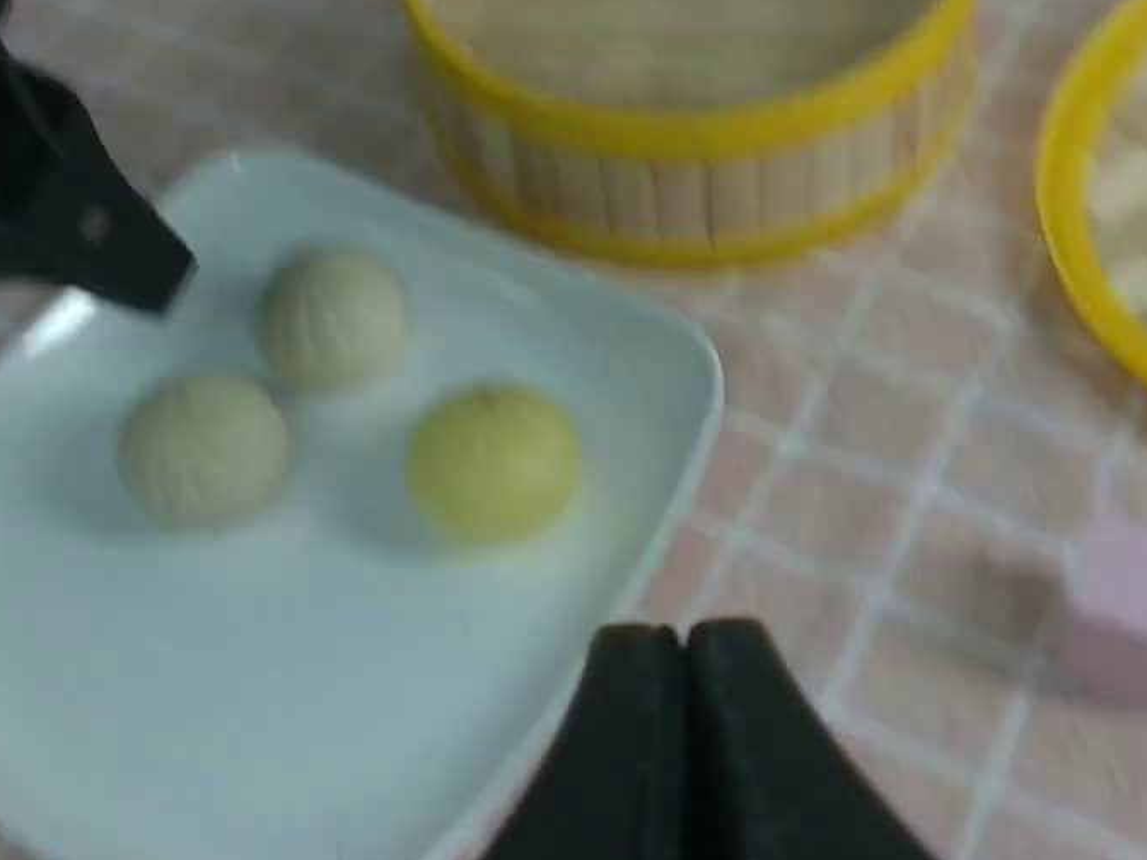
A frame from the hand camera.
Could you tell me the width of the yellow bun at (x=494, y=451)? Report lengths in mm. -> Looks like 53 mm.
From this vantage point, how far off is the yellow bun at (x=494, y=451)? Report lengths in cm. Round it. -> Approximately 47 cm.
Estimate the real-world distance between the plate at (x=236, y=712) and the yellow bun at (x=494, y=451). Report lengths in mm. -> It's about 109 mm.
